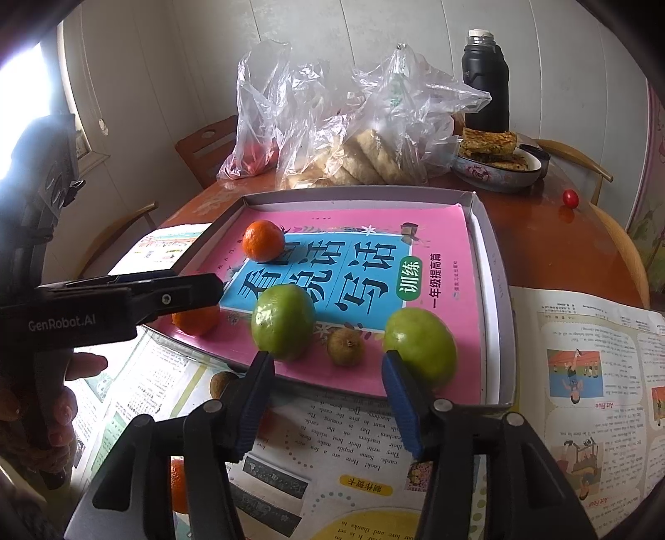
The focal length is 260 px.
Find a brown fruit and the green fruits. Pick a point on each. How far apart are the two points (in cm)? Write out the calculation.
Brown fruit: pixel (344, 347), depth ≈ 15.0 cm
Green fruits: pixel (282, 322), depth ≈ 15.2 cm
Gap across the image ≈ 4.0 cm
Depth gap = 15.2 − 15.0 = 0.2 cm
Total distance = √(gap across the image² + depth gap²) = √(4.0² + 0.2²) = 4.0 cm
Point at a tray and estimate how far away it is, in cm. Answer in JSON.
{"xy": [496, 290], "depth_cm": 15.7}
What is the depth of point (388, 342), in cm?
13.7
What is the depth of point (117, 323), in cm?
6.9
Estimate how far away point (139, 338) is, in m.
0.23
